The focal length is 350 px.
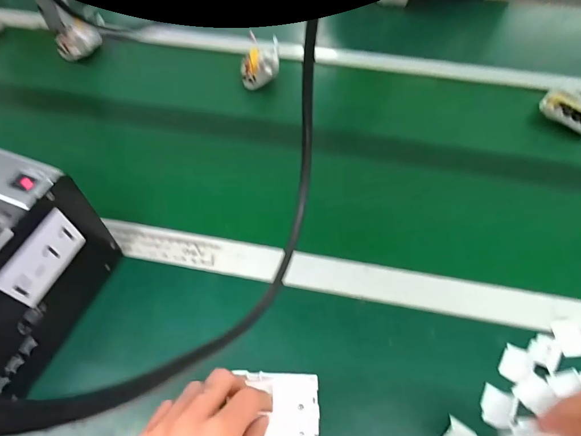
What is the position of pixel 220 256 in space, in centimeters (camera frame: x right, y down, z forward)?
(-8.3, 4.5, 40.2)

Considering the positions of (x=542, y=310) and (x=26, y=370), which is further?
(x=542, y=310)

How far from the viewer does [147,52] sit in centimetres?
66.0

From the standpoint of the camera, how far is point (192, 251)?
1.318 ft

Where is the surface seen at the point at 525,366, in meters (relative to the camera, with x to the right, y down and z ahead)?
(0.227, 0.145, 0.359)

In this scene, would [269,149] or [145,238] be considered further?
[269,149]

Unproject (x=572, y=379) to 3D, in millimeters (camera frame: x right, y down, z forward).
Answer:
(261, 151, 347)

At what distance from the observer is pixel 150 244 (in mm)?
404

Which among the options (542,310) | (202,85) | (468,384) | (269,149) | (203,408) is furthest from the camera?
(202,85)

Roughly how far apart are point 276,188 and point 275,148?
0.214 ft

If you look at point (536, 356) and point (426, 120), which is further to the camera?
point (426, 120)

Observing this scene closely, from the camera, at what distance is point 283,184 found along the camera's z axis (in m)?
0.59

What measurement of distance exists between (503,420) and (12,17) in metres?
0.94

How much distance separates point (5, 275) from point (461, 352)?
16.02 inches

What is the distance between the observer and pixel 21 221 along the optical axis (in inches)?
9.67

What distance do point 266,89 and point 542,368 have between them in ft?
1.77

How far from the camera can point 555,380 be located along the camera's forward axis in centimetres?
35.2

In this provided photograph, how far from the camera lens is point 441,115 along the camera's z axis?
0.68 metres

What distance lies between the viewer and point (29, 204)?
248mm

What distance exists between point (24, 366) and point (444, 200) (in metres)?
0.61

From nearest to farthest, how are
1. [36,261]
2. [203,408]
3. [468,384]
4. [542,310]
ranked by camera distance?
[203,408] → [36,261] → [468,384] → [542,310]

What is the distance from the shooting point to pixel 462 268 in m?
0.59

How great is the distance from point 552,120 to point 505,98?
80 mm
